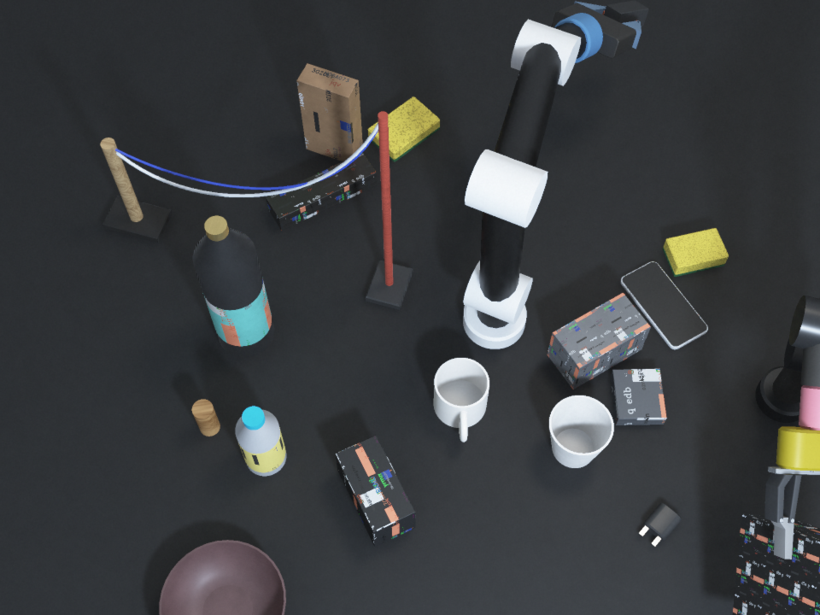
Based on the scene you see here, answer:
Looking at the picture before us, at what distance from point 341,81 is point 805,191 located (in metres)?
0.80

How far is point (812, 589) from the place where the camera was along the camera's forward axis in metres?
1.27

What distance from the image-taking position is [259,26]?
2056mm

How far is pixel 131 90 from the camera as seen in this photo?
1.99 metres

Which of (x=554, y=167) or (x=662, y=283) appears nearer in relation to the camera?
(x=662, y=283)

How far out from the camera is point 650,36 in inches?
80.38

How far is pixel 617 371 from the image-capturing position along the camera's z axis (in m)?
1.69

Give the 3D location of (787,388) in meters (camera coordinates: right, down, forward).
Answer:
(0.547, 0.117, 1.622)

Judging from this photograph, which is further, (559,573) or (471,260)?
(471,260)

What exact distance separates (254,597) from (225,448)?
229 mm

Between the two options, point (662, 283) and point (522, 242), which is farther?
point (662, 283)

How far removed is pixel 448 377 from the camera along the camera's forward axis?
169.1cm

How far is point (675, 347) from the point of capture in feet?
5.68

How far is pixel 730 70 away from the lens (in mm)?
2003

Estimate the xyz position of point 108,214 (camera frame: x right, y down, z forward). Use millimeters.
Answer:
(-495, -152, 1842)

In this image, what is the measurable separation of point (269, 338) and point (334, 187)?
284mm

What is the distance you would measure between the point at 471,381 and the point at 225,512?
16.23 inches

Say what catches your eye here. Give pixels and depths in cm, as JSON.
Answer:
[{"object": "bottle", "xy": [233, 289], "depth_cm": 154.8}, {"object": "cylinder", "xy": [206, 418], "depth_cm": 161.4}]
